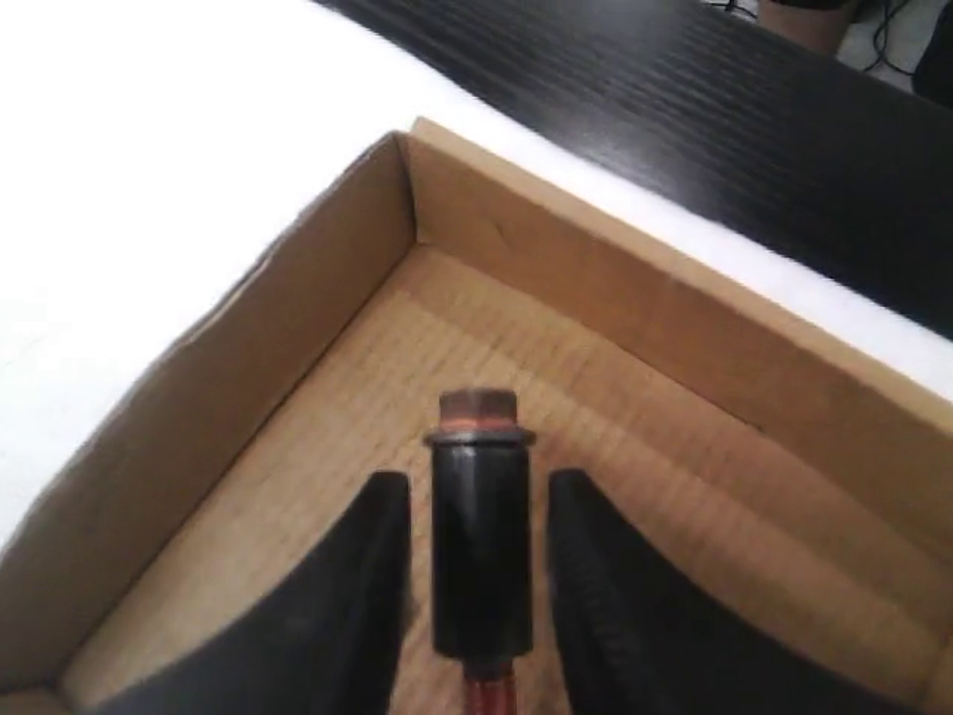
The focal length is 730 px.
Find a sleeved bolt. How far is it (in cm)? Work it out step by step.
Location: (481, 551)
Endpoints: (432, 551), (530, 551)
Size in the image = 530 - 432 = 98 px
Actual size ≈ 1.5 cm
Distance = focal length * actual size / size in the image = 730 * 1.5 / 98 = 11.2 cm
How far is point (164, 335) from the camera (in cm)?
18.8
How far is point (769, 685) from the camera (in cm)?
6.4
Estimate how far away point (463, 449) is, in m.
0.110
